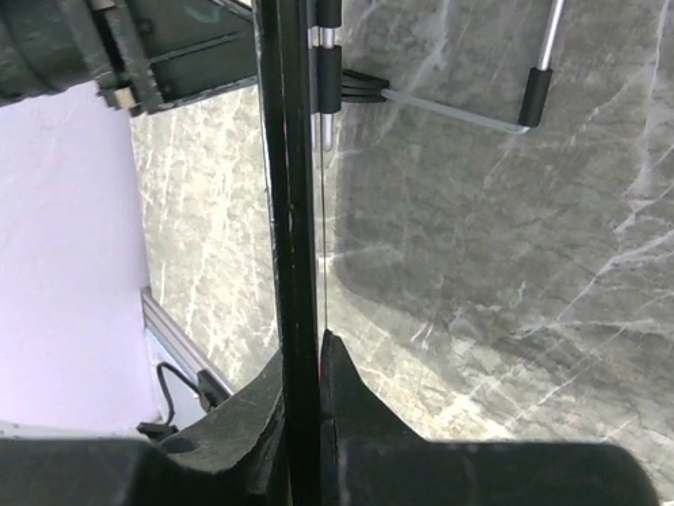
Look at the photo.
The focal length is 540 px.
What's the distance from my viewpoint to the surface at (524, 158), in millimeters? A rough figure will do. About 276 millimeters
Range to the surface at (300, 357), in millimeters? A rough figure will do. About 90 millimeters
I'd like to know the distance between the surface at (236, 115) and the surface at (300, 357). I need it in millimeters. A rough figure will do. About 421 millimeters
Find the distance between the surface at (579, 327) and the camera. I need it in millimeters. A rough figure will do. About 277 millimeters
Depth to the surface at (471, 19), please. I need it in millimeters. A rough figure will do. About 278 millimeters
What is the distance between the camera and the surface at (236, 115), in millimeters? A rough figure will do. About 478 millimeters
